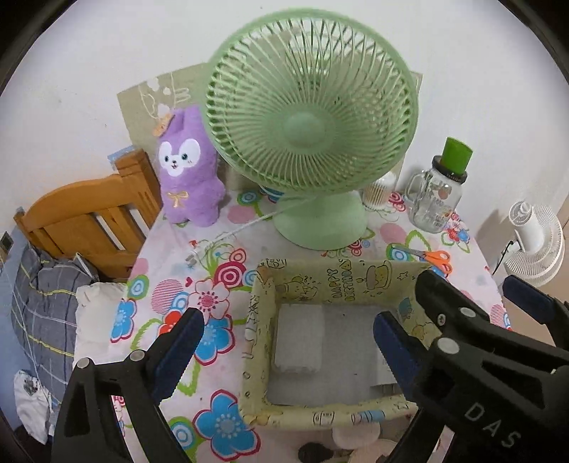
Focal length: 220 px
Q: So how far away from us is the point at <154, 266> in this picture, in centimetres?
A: The point at <154, 266> appears at a camera distance of 34.1 centimetres.
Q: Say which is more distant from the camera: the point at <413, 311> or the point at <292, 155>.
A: Of the point at <413, 311> and the point at <292, 155>, the one with the larger depth is the point at <413, 311>.
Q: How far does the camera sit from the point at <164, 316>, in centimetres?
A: The range from the camera to the point at <164, 316> is 28.2 centimetres.
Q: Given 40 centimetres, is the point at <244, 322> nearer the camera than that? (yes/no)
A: Yes
